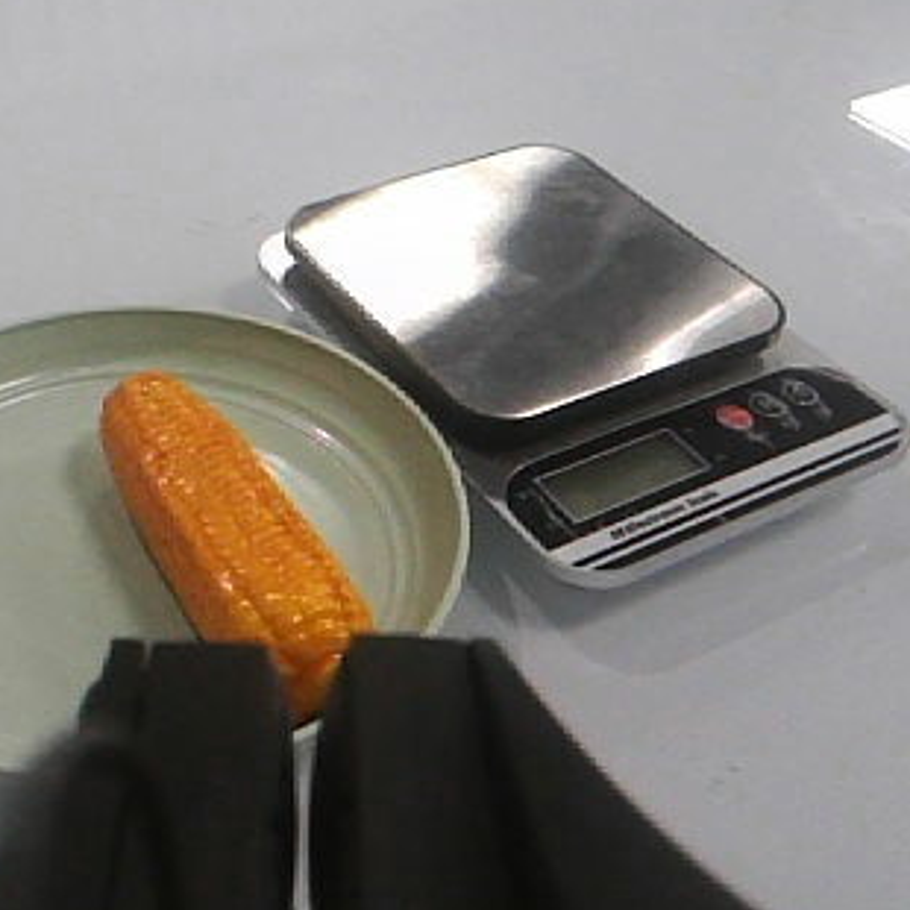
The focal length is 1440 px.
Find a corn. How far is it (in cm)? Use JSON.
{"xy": [253, 576], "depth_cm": 37.6}
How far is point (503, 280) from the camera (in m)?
0.503
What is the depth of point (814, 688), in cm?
41.5
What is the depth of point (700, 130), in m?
0.679
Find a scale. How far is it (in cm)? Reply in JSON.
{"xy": [617, 388], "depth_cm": 46.1}
